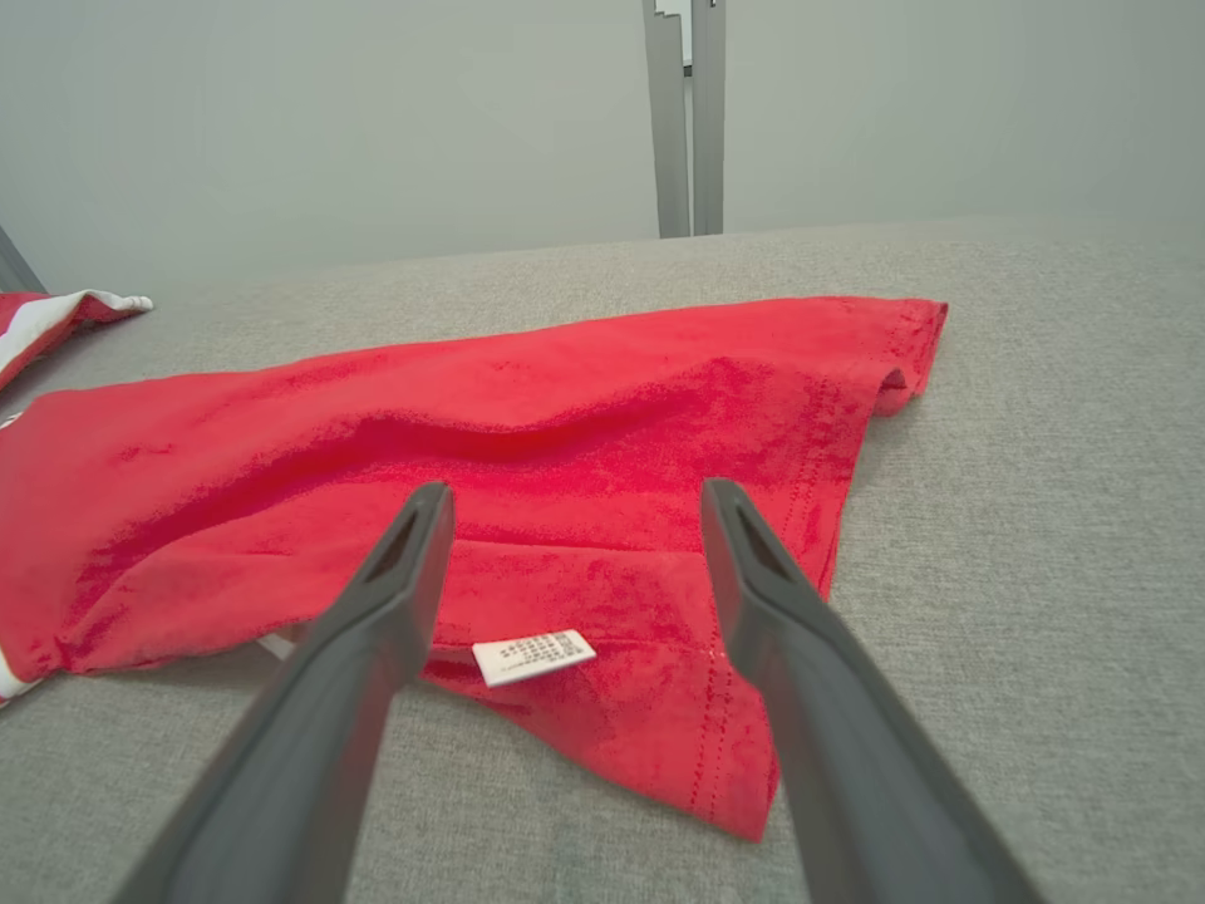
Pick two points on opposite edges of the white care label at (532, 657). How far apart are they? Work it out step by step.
Actual size ~ 2.8 cm
Endpoints: (479, 665), (593, 649)
Apparent size = sqrt((593 - 479)**2 + (665 - 649)**2) = 115 px
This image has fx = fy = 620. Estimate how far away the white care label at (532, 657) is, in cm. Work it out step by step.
Depth = focal length * actual size / apparent size = 620 * 2.8 / 115 = 15.1 cm
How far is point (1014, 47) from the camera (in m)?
0.555
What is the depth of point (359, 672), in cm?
7.3
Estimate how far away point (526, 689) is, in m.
0.178
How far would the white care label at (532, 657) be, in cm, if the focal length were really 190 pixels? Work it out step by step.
Depth = focal length * actual size / apparent size = 190 * 2.8 / 115 = 4.6 cm
